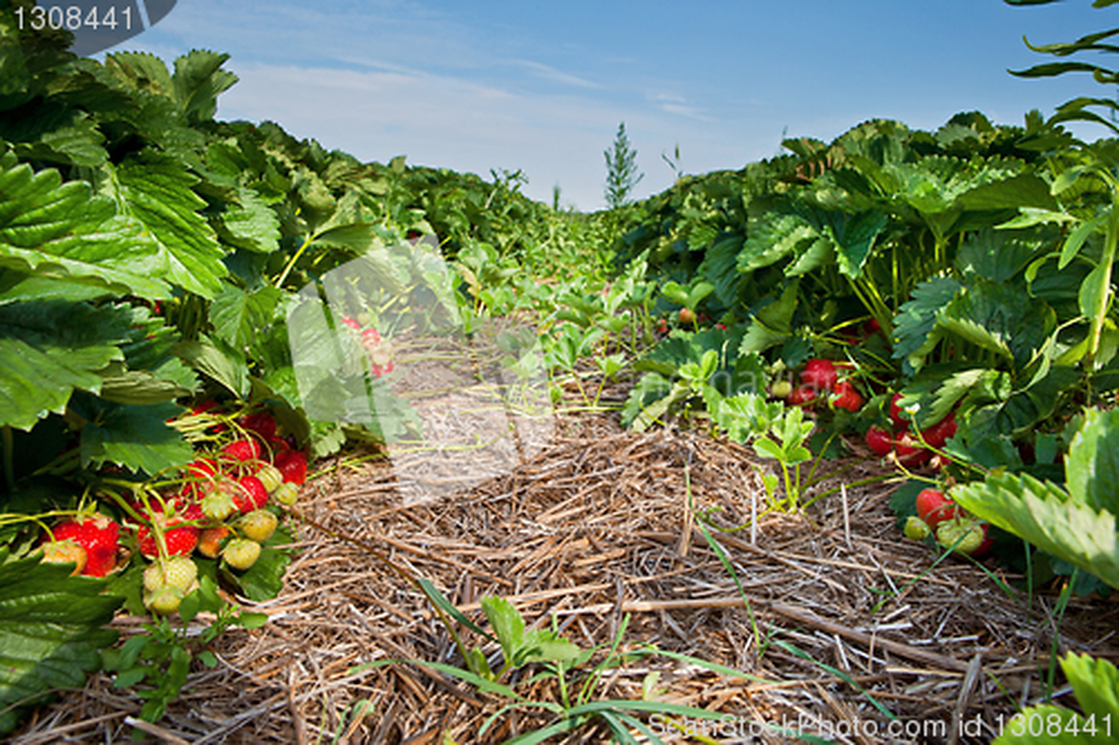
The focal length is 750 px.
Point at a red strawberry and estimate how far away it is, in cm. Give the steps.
Position in the image: (92, 542)
Endpoints: (70, 520), (115, 564)
Apparent size = √((115 - 70)² + (564 - 520)²) = 63 px
Real size ≈ 3.4 cm
Distance from the camera = focal length × real size / apparent size = 750 × 3.4 / 63 = 40.5 cm
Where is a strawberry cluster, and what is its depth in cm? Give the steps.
Position in the image: (193, 515)
Endpoints: (81, 573), (305, 455)
Apparent size = √((305 - 81)² + (573 - 455)²) = 253 px
Real size ≈ 14.7 cm
Distance from the camera = focal length × real size / apparent size = 750 × 14.7 / 253 = 43.6 cm
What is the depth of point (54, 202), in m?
0.310
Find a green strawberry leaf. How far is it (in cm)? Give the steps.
Position in the image: (168, 218)
Endpoints: (130, 157), (218, 291)
Apparent size = √((218 - 130)² + (291 - 157)²) = 160 px
Real size ≈ 8.6 cm
Distance from the camera = focal length × real size / apparent size = 750 × 8.6 / 160 = 40.3 cm
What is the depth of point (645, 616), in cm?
40.2
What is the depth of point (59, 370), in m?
0.330
